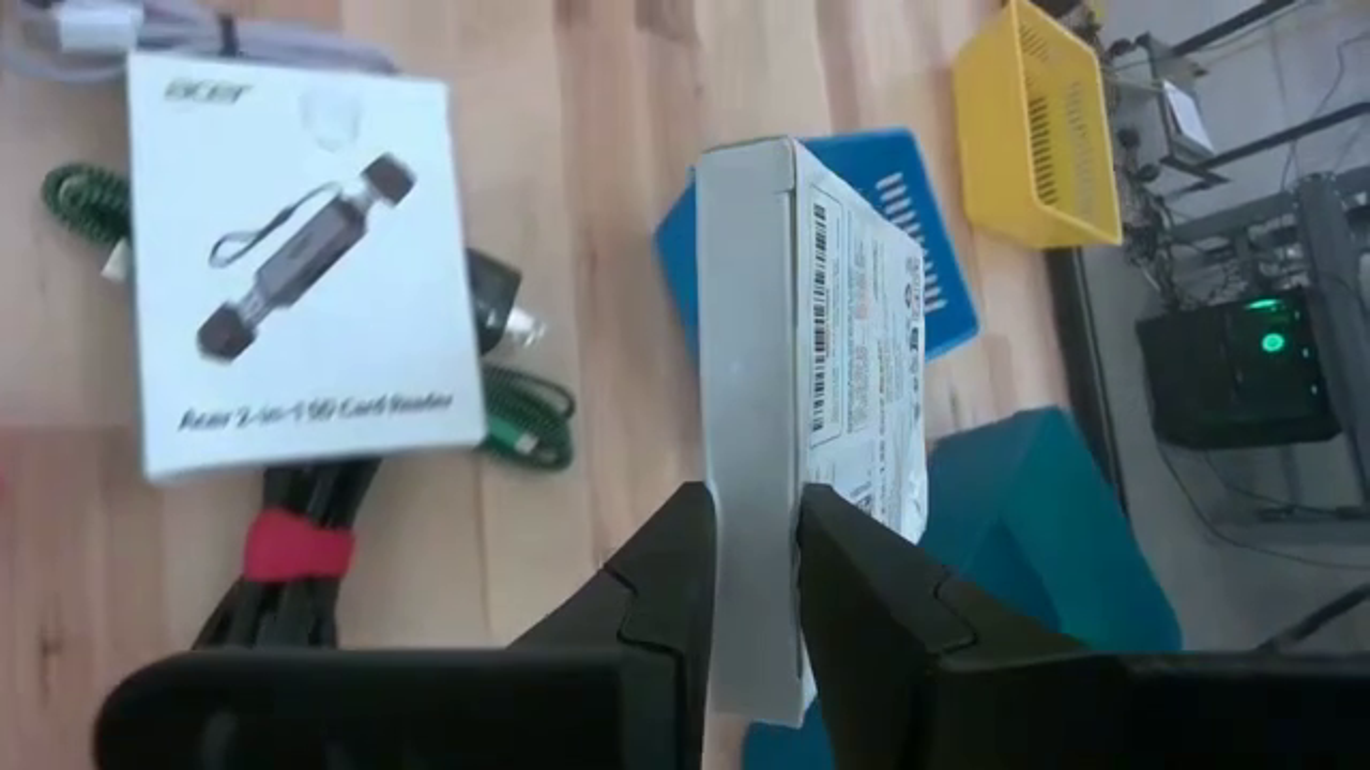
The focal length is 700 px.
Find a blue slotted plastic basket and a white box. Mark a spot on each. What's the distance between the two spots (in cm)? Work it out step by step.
Blue slotted plastic basket: at (872, 159), depth ≈ 35.9 cm
White box: at (302, 291), depth ≈ 19.4 cm
Gap across the image ≈ 22.3 cm
Depth gap = 35.9 - 19.4 = 16.5 cm
Total distance = √(gap across the image² + depth gap²) = √(22.3² + 16.5²) = 27.7 cm
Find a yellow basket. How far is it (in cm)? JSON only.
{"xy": [1011, 157], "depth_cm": 43.6}
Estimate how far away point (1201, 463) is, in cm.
268.1
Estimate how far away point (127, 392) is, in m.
0.20
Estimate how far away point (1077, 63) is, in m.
0.50
